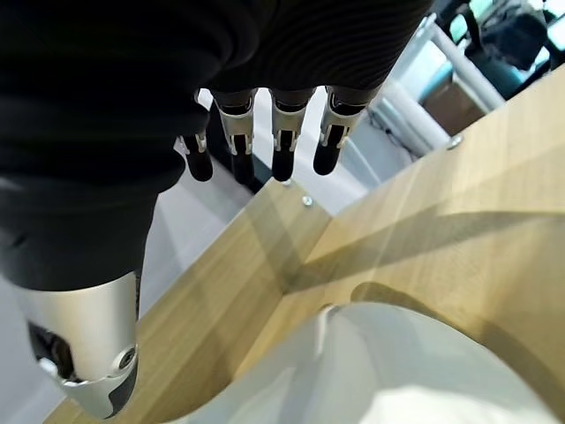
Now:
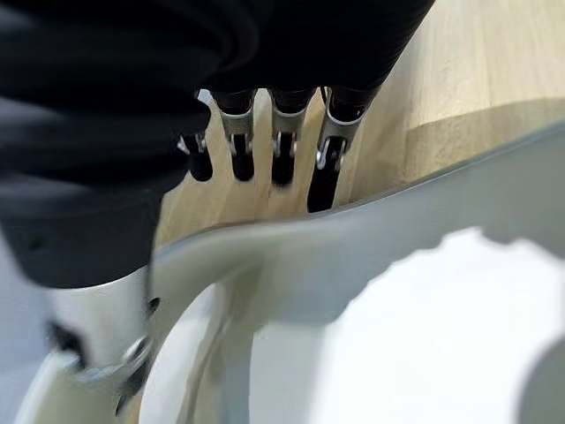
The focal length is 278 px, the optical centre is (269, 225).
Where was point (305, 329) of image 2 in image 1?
out of view
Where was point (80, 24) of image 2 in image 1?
on the gripper
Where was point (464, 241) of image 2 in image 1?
out of view
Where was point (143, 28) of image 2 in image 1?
on the gripper
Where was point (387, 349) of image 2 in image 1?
out of view
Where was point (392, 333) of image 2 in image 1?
out of view
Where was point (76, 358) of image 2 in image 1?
on the gripper
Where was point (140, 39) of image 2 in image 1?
on the gripper
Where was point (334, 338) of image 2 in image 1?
out of view
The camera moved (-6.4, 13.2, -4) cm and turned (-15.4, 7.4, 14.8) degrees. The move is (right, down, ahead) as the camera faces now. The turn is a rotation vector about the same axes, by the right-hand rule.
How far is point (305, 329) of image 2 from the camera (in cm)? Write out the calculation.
In image 1: out of view, so can't triangulate
Depth ≈ 15.0 cm
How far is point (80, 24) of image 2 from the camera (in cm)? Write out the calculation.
In image 1: it moves with the camera, so can't triangulate
Depth ≈ 3.9 cm
